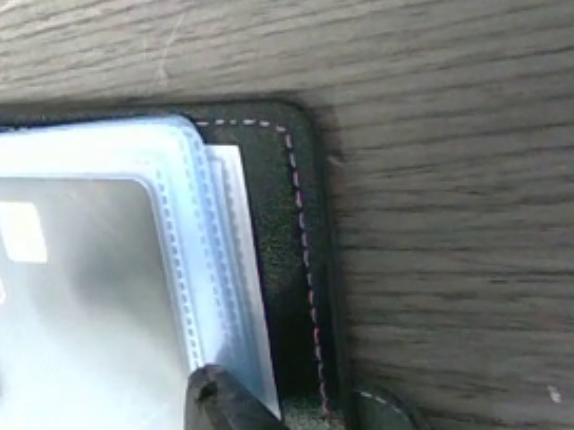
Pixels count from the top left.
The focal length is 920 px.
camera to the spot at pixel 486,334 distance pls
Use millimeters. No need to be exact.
126 mm.
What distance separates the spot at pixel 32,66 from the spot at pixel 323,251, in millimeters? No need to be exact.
59 mm.
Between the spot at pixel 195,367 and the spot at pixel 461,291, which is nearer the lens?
The spot at pixel 461,291.
